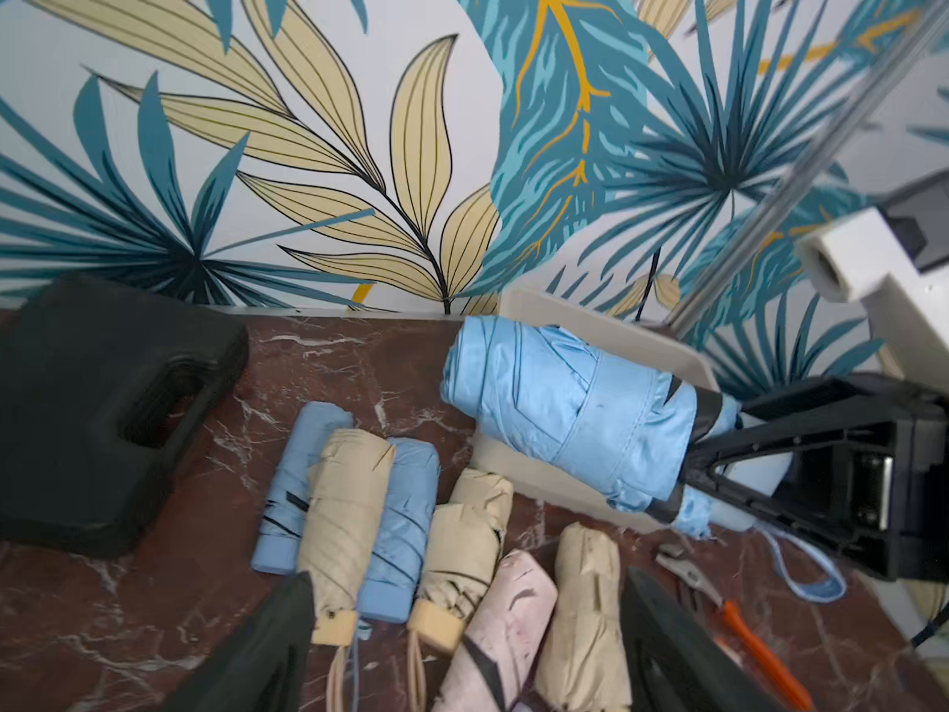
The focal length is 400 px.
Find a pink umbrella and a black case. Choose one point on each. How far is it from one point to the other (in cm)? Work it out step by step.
Pink umbrella: pixel (504, 623), depth: about 35.2 cm
Black case: pixel (44, 424), depth: about 32.4 cm
Difference in the image plane: about 40.9 cm
Depth difference = 35.2 - 32.4 = 2.8 cm
Distance = sqrt(difference in the image plane^2 + depth difference^2) = sqrt(40.9^2 + 2.8^2) = 41.0 cm
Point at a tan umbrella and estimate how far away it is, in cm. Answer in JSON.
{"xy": [348, 499], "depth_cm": 35.8}
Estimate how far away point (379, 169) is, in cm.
49.5
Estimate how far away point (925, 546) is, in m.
0.156
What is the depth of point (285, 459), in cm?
39.7
